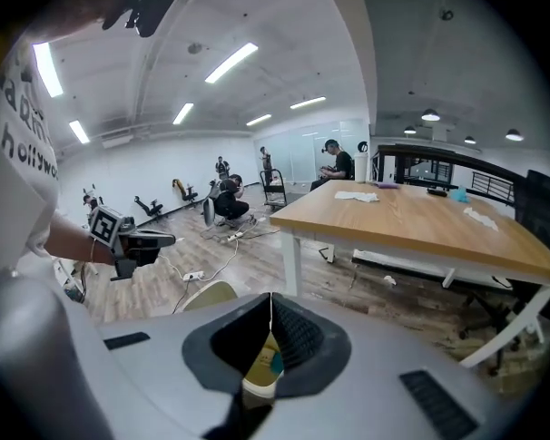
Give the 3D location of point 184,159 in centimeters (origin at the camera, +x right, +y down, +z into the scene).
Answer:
(-335.2, -231.4, 436.2)

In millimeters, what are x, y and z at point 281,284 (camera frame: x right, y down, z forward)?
(59, 545, 1088)

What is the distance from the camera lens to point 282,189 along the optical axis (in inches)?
95.04

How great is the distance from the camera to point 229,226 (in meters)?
2.413

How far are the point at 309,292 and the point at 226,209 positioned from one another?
1.762m

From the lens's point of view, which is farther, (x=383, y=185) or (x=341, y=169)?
(x=341, y=169)

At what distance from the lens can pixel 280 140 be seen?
5594 mm

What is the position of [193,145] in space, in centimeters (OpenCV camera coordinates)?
(-311.2, -291.7, 450.3)

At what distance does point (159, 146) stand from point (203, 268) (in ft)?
16.482

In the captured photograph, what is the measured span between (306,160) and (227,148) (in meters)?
3.460

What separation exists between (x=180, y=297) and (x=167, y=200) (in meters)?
4.556

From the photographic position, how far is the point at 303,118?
4783mm

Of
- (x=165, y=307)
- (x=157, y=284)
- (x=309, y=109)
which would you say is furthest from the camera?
(x=309, y=109)

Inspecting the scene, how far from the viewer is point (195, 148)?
458.1 centimetres

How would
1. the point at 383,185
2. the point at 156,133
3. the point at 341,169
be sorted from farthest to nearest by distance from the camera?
the point at 156,133, the point at 341,169, the point at 383,185

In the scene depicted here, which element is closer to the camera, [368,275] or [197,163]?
[368,275]

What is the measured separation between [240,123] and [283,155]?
256.0 centimetres

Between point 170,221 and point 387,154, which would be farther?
point 170,221

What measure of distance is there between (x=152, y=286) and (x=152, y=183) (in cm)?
428.5

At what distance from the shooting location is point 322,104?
4.196 metres

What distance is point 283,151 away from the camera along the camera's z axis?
18.873ft

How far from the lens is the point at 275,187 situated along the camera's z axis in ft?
8.175

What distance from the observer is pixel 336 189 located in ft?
2.308
